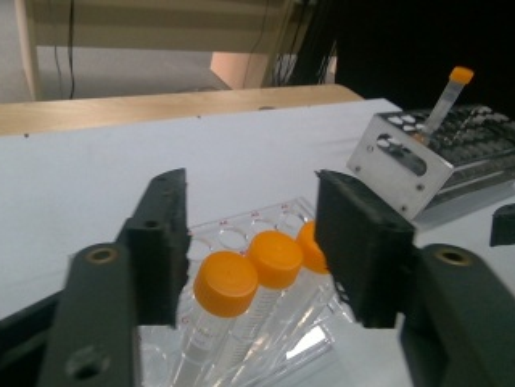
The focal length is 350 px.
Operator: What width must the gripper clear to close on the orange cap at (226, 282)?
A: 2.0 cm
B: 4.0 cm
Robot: A
